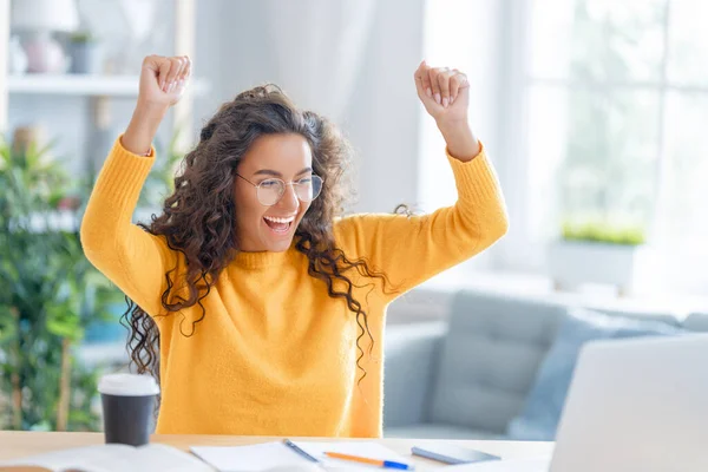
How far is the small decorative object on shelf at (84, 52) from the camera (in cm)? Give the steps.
Edge pixels: (84, 31), (84, 74)
Real size across the line of sight ≈ 13.0 cm
Size in pixels = 74 - 31 = 43 px
Focal length ≈ 1950 px
Depth = focal length · real size / size in pixels = 1950 · 13.0 / 43 = 589.5 cm
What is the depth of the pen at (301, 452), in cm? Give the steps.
Edge pixels: (284, 440), (316, 463)
Real size across the line of sight ≈ 6.6 cm
Size in pixels = √((316 - 284)² + (463 - 440)²) = 39 px
Depth = focal length · real size / size in pixels = 1950 · 6.6 / 39 = 330.0 cm
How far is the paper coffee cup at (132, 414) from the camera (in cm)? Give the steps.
Edge pixels: (128, 373), (128, 445)
Real size across the line of sight ≈ 11.6 cm
Size in pixels = 445 - 373 = 72 px
Depth = focal length · real size / size in pixels = 1950 · 11.6 / 72 = 314.2 cm
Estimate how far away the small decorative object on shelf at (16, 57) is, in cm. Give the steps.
Edge pixels: (17, 35), (17, 74)
Real size across the line of sight ≈ 11.4 cm
Size in pixels = 74 - 35 = 39 px
Depth = focal length · real size / size in pixels = 1950 · 11.4 / 39 = 570.0 cm
